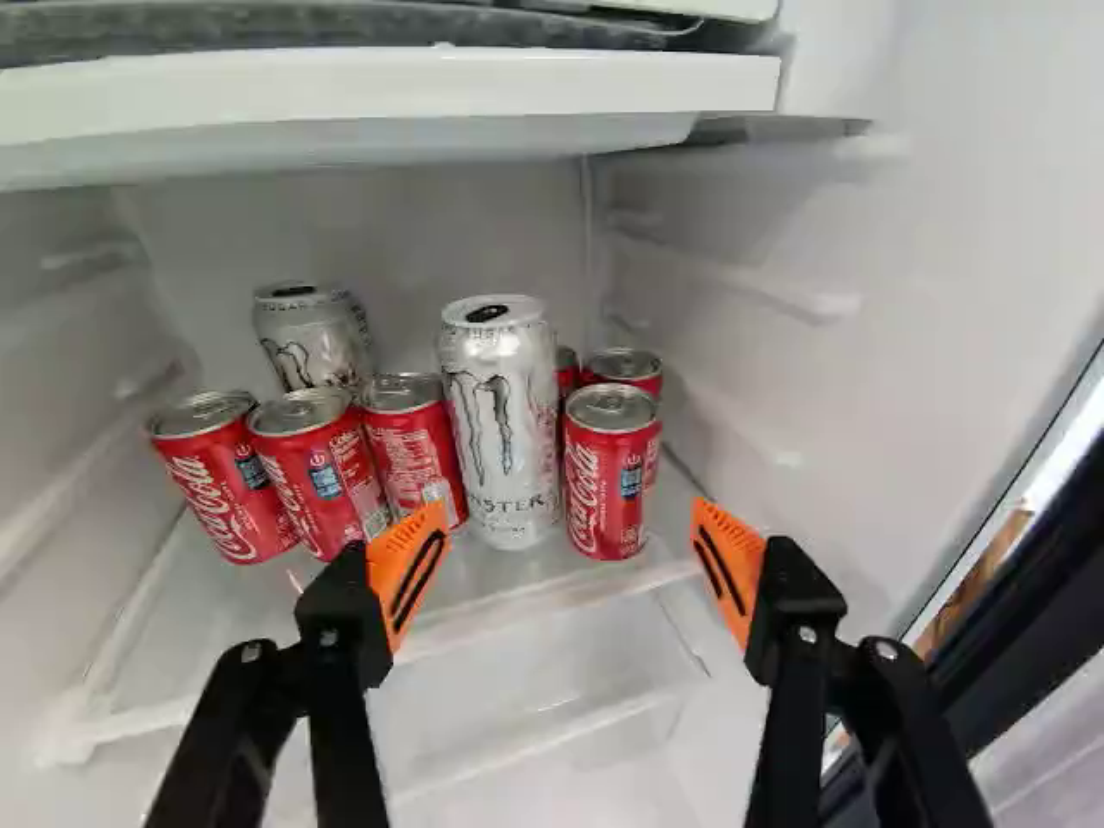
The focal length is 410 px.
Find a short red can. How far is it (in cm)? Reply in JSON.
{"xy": [611, 435], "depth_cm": 21.7}
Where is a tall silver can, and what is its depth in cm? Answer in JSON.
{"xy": [495, 345], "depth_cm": 20.5}
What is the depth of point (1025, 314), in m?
0.126
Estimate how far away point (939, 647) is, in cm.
18.4
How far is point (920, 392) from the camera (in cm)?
16.1
